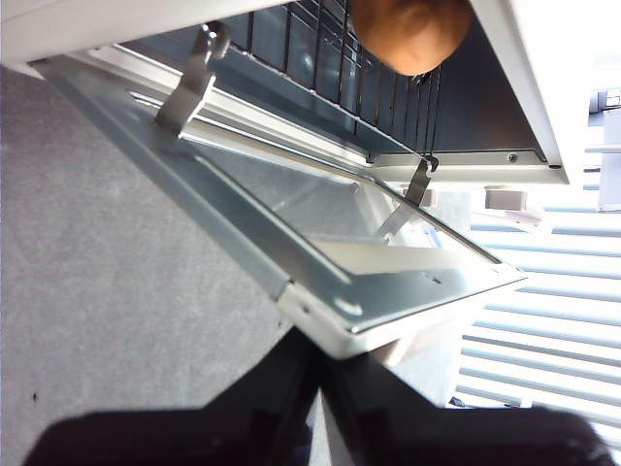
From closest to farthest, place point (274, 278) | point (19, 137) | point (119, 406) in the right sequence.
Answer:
1. point (274, 278)
2. point (19, 137)
3. point (119, 406)

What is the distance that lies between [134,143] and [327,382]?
0.295 feet

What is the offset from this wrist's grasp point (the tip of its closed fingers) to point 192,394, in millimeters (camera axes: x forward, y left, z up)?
(170, 84, -77)

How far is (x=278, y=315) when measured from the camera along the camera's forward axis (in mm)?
368

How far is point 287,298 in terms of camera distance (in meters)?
0.10

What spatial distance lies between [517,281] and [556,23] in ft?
0.42

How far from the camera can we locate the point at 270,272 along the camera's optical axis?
10.3cm

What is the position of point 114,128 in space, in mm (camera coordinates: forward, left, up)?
(138, 63, 33)

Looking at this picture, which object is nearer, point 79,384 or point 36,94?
point 36,94

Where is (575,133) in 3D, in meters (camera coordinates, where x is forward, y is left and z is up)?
(0.250, -0.146, 0.057)

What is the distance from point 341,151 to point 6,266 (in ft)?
0.88

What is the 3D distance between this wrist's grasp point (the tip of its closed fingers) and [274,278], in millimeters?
31

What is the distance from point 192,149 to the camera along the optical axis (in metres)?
0.15

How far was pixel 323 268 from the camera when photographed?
0.384ft

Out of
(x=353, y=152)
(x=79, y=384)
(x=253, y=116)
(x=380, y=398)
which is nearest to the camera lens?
(x=380, y=398)

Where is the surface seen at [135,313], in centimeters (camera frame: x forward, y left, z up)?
(25.2, 10.4, -4.5)

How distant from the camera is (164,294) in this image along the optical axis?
0.27 meters

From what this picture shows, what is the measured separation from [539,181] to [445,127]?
8.0cm

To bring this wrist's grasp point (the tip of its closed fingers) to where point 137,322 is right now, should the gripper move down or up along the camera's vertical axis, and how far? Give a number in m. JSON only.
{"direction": "down", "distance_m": 0.021}

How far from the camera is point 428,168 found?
1.148 feet

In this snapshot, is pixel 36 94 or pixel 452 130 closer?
pixel 36 94

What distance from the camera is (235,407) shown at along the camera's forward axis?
78mm

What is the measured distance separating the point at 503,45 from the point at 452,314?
0.09m

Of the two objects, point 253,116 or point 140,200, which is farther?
point 253,116

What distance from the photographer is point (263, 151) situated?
1.006ft

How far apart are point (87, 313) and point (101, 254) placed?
0.100 feet

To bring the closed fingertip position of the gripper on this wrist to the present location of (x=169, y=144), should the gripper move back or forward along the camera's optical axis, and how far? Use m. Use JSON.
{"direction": "forward", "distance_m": 0.023}
